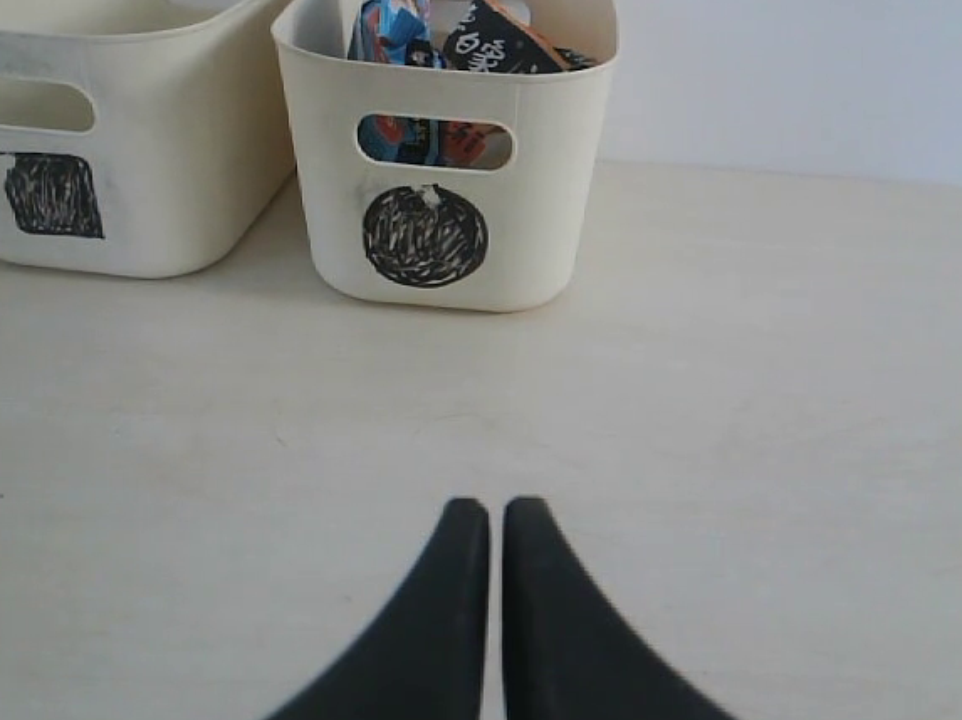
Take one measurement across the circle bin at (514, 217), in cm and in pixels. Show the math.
True size ~ 15.6 cm
Edges: (294, 139), (598, 139)
Size in pixels = 598 - 294 = 304 px
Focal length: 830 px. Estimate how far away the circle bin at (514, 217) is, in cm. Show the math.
Depth = focal length * true size / size in pixels = 830 * 15.6 / 304 = 42.6 cm
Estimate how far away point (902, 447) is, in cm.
40.5
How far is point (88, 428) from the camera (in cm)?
38.3
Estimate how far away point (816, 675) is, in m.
0.302
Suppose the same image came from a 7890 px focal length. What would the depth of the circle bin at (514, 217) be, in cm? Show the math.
Depth = focal length * true size / size in pixels = 7890 * 15.6 / 304 = 404.9 cm
